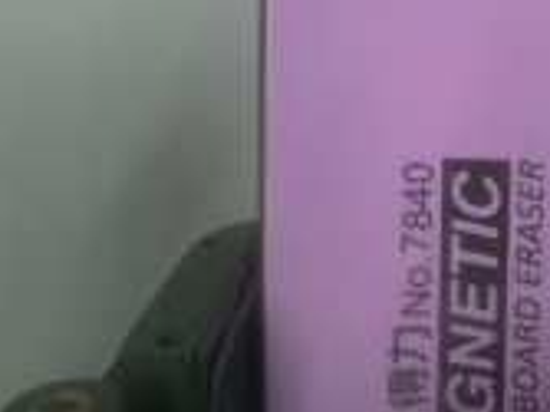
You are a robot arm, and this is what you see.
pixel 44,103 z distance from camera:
26.4 centimeters.
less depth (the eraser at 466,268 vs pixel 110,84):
The eraser at 466,268.
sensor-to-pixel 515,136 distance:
7.8 centimeters.
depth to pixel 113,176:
24.5 centimeters.
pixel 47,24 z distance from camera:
28.1 centimeters.
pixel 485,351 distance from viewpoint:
7.6 centimeters.
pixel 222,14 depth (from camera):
27.1 centimeters.
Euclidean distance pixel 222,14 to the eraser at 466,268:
21.3 centimeters.
